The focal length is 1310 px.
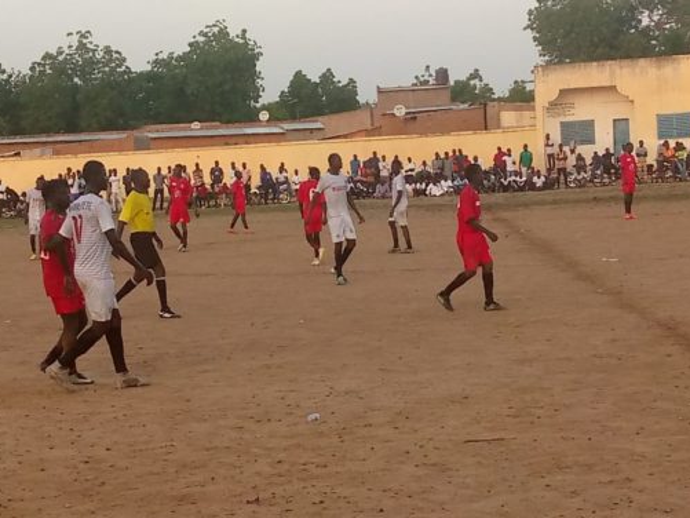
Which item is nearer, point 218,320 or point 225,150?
point 218,320

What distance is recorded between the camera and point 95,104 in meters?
72.6

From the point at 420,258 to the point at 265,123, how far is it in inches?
1541

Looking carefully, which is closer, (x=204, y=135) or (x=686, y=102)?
(x=686, y=102)

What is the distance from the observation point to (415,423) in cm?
809

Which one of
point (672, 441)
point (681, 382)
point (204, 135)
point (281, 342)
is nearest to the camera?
point (672, 441)

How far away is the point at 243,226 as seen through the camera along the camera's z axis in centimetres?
2984

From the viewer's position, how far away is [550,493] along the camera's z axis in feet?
20.9

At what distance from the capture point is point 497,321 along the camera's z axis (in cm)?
1258

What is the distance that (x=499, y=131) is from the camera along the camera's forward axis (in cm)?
4386

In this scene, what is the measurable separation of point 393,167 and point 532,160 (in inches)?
793

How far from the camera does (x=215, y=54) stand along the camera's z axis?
251ft

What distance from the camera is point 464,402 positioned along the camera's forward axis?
8.67m

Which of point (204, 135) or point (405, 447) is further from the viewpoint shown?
point (204, 135)

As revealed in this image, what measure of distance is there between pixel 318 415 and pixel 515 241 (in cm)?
1413

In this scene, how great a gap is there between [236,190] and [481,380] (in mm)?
19788

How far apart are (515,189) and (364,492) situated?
3328 cm

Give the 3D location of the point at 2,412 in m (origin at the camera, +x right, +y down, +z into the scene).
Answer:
(-2.36, 1.06, 9.02)

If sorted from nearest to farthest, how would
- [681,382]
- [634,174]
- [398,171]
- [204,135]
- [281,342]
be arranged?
[681,382], [281,342], [398,171], [634,174], [204,135]

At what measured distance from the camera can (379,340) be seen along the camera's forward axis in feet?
38.5

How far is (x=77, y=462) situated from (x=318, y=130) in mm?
51350

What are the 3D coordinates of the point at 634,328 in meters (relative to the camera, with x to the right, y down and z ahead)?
(2.56, 0.62, 11.65)

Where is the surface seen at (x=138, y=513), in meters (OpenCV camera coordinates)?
(-1.00, 1.22, 6.33)
